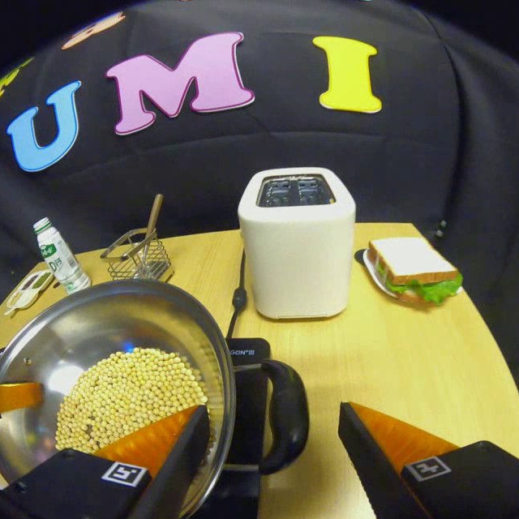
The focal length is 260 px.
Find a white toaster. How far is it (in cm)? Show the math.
Position in the image: (296, 243)
Endpoints: (243, 243), (353, 243)
Size in the image = 353 - 243 = 110 px
True size ≈ 11.9 cm
Depth = focal length · true size / size in the image = 260 · 11.9 / 110 = 28.1 cm
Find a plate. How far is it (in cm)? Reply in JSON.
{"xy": [375, 276], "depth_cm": 38.1}
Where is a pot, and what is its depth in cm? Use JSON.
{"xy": [107, 332], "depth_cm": 26.1}
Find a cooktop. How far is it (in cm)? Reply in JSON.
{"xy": [246, 352], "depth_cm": 26.1}
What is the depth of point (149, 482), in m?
0.063
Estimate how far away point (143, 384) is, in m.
0.223
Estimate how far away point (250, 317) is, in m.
0.367
